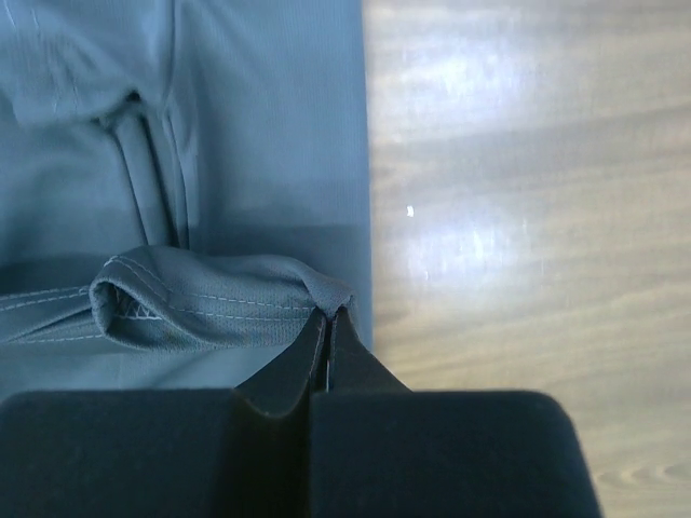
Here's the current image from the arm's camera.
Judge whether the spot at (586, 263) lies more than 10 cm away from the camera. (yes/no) yes
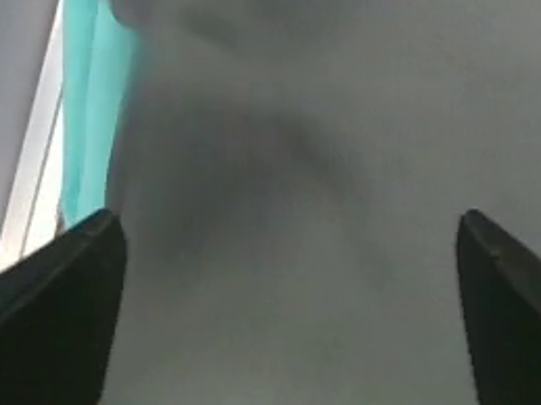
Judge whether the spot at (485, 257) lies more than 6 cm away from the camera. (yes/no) yes
